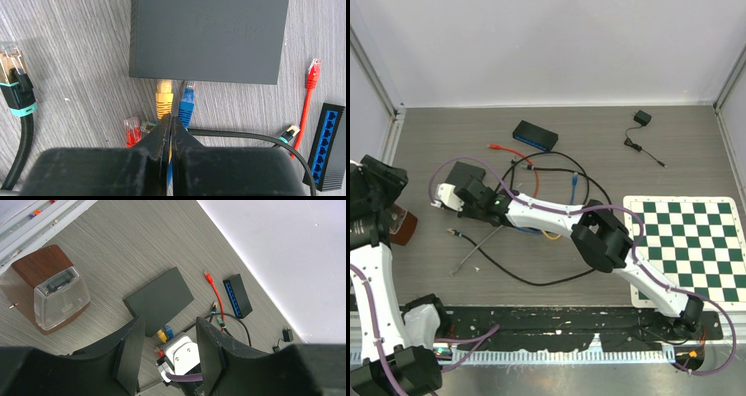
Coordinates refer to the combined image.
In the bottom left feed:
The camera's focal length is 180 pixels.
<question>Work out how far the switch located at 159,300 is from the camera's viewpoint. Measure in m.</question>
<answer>It's roughly 0.41 metres from the lens.</answer>
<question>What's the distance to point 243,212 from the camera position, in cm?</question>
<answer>Around 53 centimetres.</answer>
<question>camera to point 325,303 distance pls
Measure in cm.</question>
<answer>66 centimetres.</answer>
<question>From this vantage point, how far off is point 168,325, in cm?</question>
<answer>43 centimetres or so.</answer>
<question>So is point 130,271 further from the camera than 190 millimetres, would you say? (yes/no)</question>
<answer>yes</answer>
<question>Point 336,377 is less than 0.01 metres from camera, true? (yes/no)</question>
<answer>no</answer>
